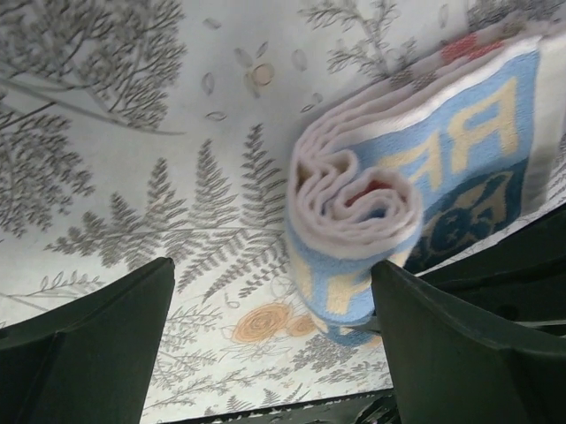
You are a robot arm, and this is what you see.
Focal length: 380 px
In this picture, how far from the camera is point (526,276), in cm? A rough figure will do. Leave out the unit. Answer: 18
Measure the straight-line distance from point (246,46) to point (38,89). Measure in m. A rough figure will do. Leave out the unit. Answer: 0.06
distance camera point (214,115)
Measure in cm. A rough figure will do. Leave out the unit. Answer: 13
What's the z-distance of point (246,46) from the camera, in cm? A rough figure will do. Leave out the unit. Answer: 12
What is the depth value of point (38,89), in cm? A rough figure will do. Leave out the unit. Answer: 10
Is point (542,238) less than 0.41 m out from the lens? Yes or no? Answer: yes
